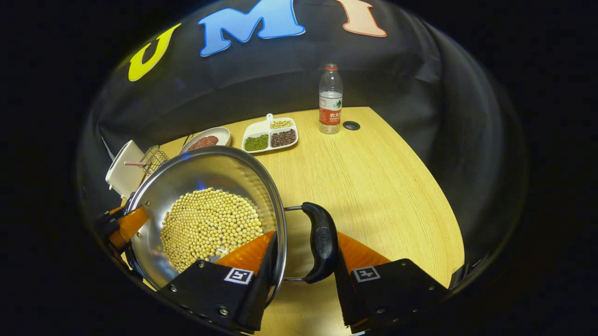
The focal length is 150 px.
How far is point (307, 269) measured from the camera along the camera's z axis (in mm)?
187

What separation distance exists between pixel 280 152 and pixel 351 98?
1.216 feet

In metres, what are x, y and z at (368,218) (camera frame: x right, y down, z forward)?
(0.120, 0.093, 0.232)

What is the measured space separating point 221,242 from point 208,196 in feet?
0.276

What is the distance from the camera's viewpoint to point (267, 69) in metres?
0.367

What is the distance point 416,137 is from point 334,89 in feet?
1.725

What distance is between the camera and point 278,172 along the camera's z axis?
0.334m

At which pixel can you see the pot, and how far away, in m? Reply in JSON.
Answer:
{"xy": [205, 177], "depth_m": 0.200}

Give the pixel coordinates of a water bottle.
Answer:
(330, 101)

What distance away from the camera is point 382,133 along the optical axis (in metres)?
0.388

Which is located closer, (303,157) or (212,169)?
(212,169)

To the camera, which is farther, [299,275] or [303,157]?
[303,157]

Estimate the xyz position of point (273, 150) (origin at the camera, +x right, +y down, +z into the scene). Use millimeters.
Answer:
(-70, -65, 386)

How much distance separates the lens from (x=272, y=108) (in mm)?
505

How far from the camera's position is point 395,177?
0.282m

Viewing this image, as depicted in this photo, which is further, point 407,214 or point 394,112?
point 394,112

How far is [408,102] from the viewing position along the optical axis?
45.0cm

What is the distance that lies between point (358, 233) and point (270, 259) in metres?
0.182

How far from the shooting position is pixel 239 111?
487mm

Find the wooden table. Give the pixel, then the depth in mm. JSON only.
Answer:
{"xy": [368, 186], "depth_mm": 276}
